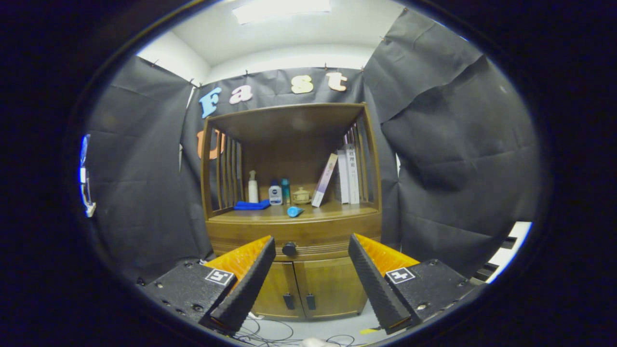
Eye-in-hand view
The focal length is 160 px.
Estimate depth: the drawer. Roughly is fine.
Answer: The depth is 0.41 m.
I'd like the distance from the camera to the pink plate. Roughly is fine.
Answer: I can't spot any pink plate.
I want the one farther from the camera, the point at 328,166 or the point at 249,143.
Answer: The point at 249,143 sits farther back.
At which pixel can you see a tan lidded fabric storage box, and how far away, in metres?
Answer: I can't tell, because I don't see any tan lidded fabric storage box.
